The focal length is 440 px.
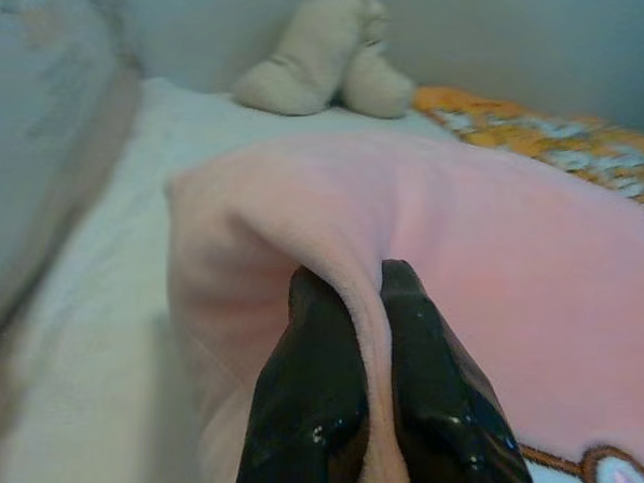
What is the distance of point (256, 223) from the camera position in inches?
3.63

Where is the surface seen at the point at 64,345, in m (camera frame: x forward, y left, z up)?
(0.387, 0.226, -0.091)

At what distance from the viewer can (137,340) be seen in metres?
0.406

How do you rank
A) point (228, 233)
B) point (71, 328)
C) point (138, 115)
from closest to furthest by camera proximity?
point (228, 233) < point (71, 328) < point (138, 115)

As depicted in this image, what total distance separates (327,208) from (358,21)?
111.9 cm

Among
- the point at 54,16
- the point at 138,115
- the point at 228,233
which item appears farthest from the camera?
the point at 138,115

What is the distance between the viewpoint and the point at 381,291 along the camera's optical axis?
7.3 cm

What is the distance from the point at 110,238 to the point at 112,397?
234 mm

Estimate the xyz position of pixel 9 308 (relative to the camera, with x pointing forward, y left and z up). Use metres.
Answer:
(0.367, 0.260, -0.056)

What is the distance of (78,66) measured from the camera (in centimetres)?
62.8

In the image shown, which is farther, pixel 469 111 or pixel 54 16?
pixel 469 111

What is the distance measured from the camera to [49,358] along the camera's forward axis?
37.4 centimetres

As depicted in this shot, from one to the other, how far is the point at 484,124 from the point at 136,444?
1155 millimetres

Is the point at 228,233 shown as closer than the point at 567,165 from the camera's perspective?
Yes

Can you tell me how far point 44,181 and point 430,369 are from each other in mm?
522

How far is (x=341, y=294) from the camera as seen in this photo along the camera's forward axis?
70 mm

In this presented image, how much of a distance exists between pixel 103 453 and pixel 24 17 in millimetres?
459

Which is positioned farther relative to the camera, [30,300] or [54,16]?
[54,16]

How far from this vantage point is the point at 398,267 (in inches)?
3.18

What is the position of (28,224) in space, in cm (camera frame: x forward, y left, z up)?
(42.1, 28.0, 1.6)

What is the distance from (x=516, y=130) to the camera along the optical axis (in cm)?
120.2

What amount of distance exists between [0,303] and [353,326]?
0.389 m

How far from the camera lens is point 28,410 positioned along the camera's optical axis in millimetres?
336
